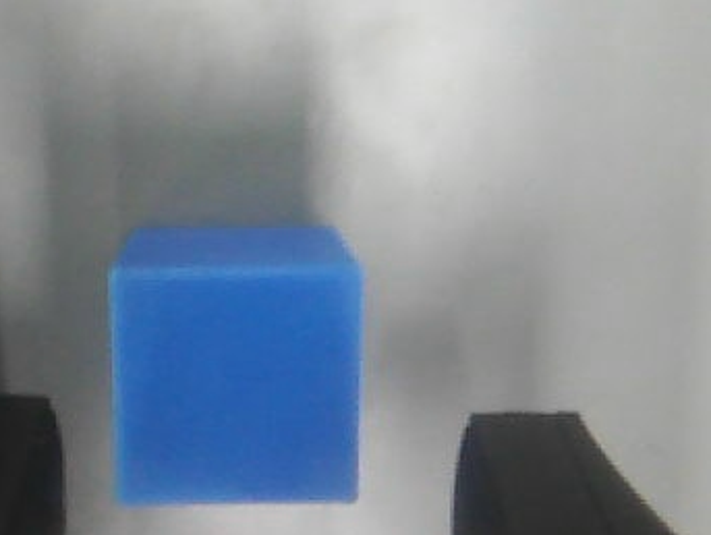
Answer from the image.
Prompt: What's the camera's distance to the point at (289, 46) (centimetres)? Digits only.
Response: 16.2

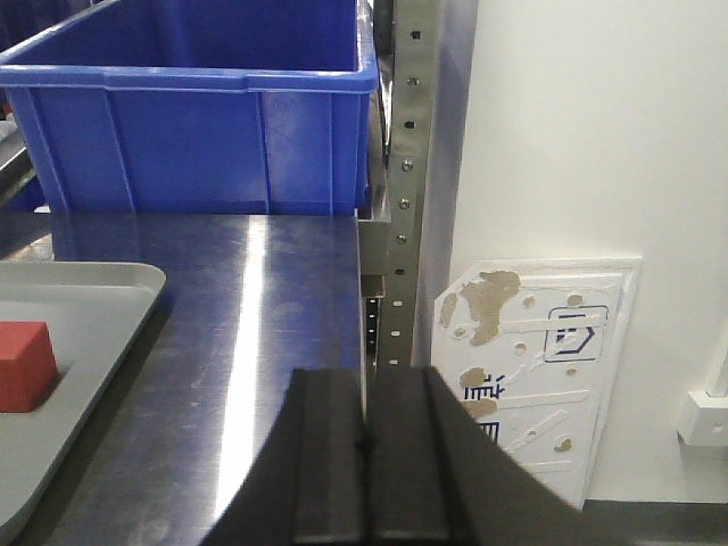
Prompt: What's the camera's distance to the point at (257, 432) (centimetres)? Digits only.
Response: 31.0

